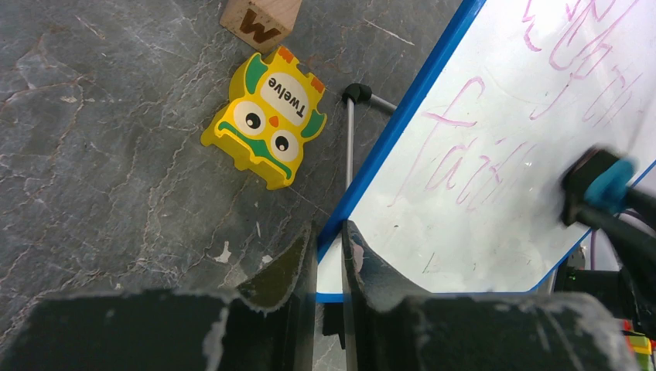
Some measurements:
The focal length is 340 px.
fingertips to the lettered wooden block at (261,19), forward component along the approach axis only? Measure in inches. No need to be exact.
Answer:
4 in
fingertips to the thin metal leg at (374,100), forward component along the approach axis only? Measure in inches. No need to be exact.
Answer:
5 in
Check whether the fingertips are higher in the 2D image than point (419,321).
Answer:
Yes
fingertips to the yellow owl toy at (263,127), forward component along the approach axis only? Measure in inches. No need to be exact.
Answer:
2 in
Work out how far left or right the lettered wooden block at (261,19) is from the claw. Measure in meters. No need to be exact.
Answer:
0.03 m to the left
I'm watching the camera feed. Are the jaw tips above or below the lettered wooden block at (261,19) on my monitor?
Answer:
Below
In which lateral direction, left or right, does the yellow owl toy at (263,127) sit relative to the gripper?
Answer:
Left
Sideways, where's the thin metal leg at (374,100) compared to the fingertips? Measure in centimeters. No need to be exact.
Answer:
3 cm to the right
